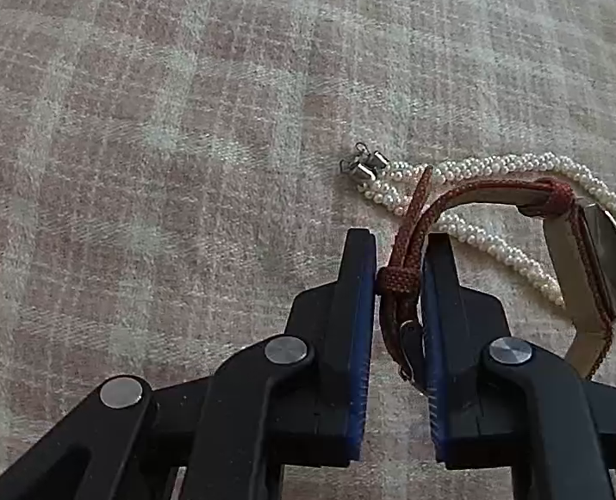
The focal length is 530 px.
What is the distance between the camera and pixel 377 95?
22.9cm

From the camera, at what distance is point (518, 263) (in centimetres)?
22.1

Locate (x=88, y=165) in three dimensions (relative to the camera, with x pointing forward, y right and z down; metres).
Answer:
(0.190, -0.085, -0.028)

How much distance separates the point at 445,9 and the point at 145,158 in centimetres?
17.5

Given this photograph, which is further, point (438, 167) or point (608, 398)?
point (438, 167)

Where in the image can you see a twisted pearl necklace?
(529, 164)

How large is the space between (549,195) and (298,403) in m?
0.073

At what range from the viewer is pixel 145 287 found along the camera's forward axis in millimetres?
186

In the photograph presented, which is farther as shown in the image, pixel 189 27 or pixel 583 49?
pixel 583 49

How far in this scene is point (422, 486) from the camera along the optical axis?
0.631 feet

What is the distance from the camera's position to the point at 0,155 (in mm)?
180

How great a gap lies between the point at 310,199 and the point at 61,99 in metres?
0.109

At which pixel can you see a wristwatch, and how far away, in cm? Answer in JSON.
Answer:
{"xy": [602, 266], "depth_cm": 10.9}

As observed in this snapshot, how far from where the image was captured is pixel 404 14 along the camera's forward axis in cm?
24.6

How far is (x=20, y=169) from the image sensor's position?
0.182 metres

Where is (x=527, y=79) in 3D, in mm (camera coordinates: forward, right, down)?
(255, 117, -88)

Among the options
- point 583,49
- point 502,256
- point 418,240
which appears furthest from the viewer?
point 583,49

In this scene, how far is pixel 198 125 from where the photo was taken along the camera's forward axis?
0.672 ft

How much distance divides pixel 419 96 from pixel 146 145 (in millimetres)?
125

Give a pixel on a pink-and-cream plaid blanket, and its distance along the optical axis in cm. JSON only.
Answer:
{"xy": [90, 2], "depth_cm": 20.4}
